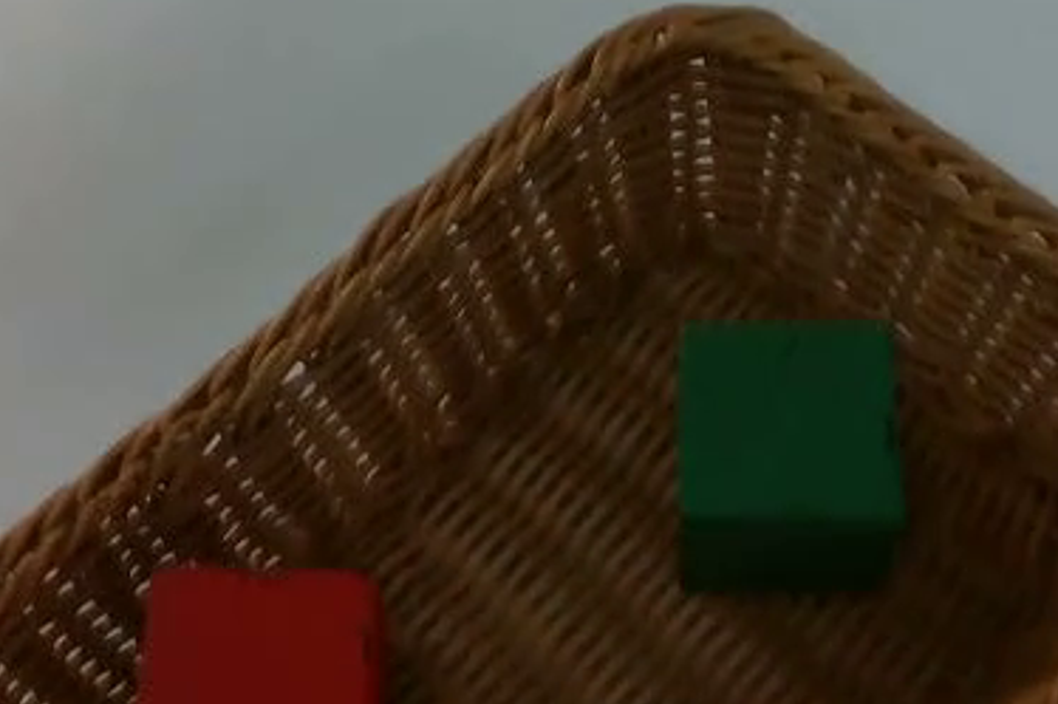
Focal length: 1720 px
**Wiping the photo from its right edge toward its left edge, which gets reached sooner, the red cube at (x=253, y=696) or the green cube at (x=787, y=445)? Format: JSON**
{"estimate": "the green cube"}

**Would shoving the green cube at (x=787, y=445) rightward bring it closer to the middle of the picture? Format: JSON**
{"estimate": "no"}

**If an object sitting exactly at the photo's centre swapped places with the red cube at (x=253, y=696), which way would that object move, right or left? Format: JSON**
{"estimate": "left"}

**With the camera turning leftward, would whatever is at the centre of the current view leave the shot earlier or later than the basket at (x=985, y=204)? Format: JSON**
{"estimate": "later"}

